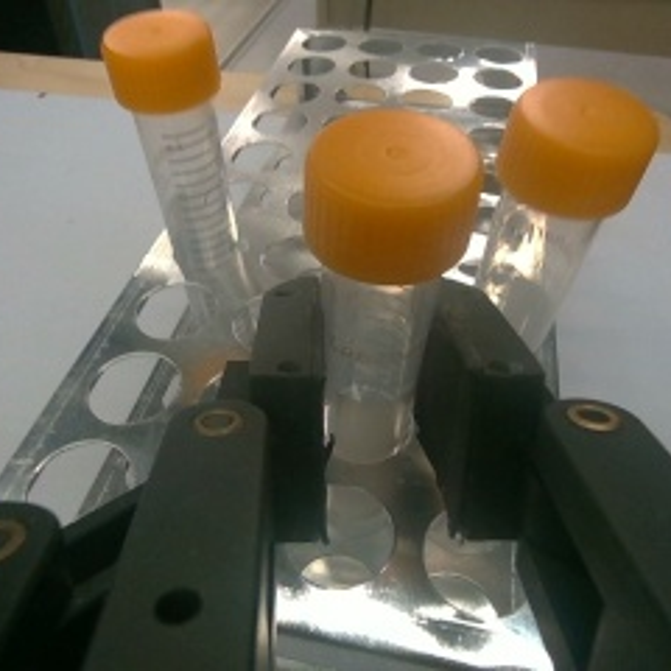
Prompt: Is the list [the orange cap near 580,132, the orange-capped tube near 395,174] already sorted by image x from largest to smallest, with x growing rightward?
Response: yes

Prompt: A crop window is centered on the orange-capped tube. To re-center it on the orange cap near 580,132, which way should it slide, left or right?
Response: right

